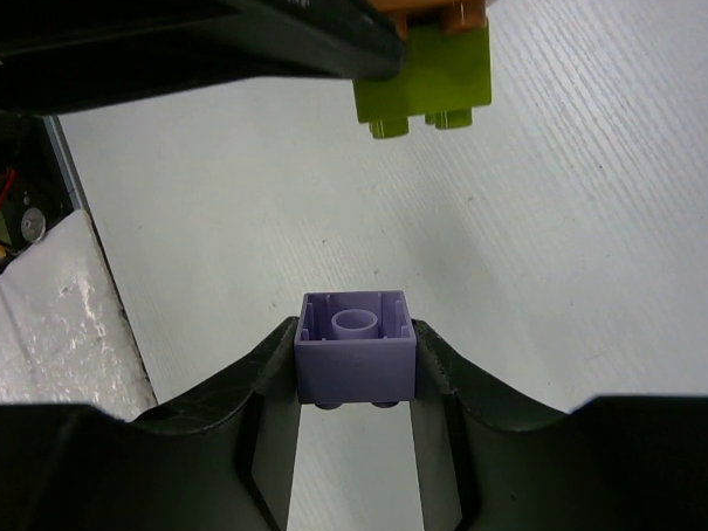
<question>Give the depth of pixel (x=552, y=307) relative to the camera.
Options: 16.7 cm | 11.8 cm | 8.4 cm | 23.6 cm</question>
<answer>23.6 cm</answer>
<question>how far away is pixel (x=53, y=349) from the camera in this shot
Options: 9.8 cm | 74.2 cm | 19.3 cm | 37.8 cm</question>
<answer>37.8 cm</answer>
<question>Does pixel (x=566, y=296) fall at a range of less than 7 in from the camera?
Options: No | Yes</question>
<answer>No</answer>
